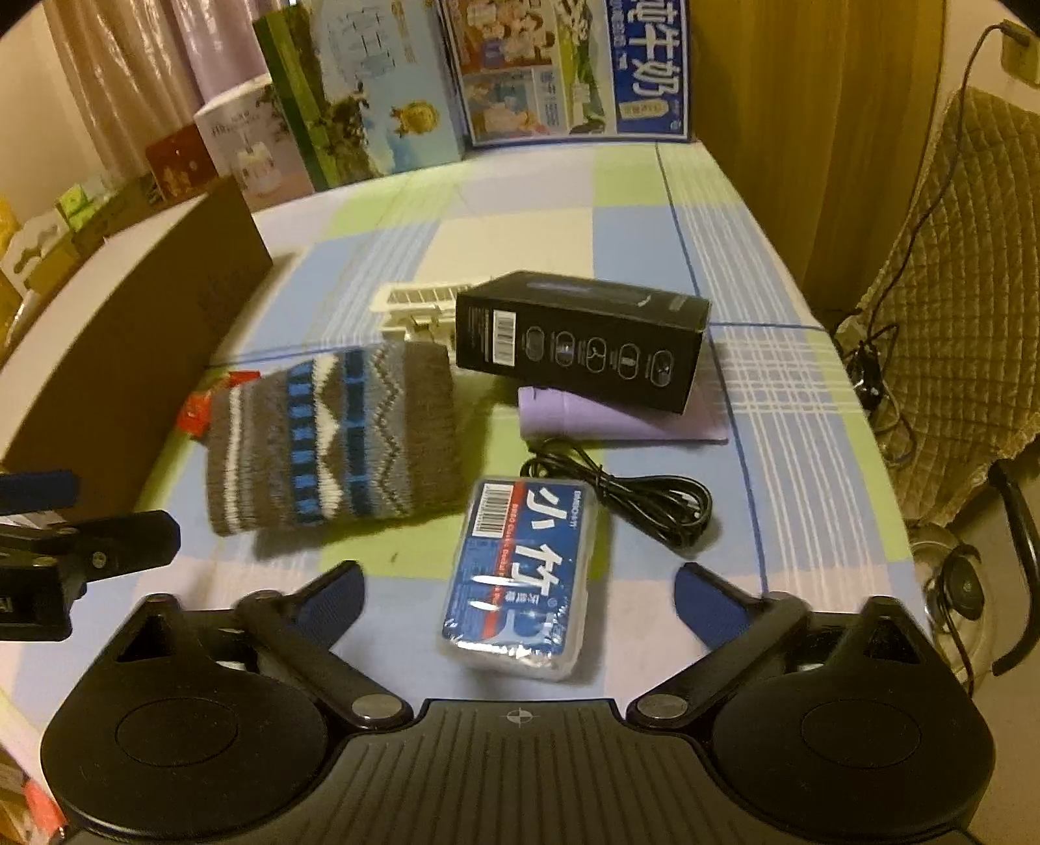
the blue plastic-wrapped pack z-depth: 20.5 cm
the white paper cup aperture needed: not in frame
